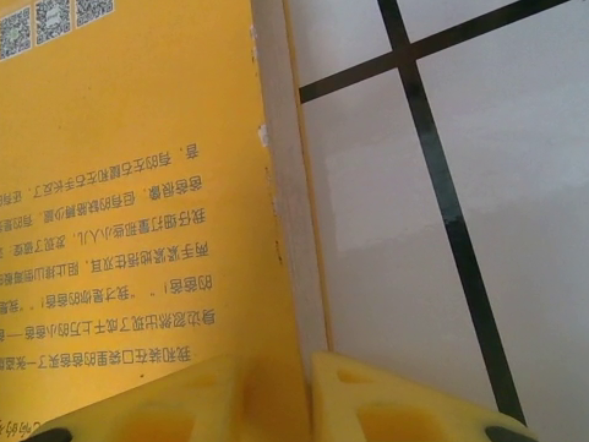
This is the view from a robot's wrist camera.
Along the camera's viewing axis, the point at (535, 88) is 94 millimetres out.
Along the camera's viewing axis, the point at (375, 431) is 74 millimetres out.
Along the camera's viewing axis, the point at (546, 53) is 93 millimetres out.
Along the camera's viewing axis, the point at (257, 121) is 102 millimetres out.
Along the camera's viewing axis, the point at (210, 301) is 101 millimetres out.
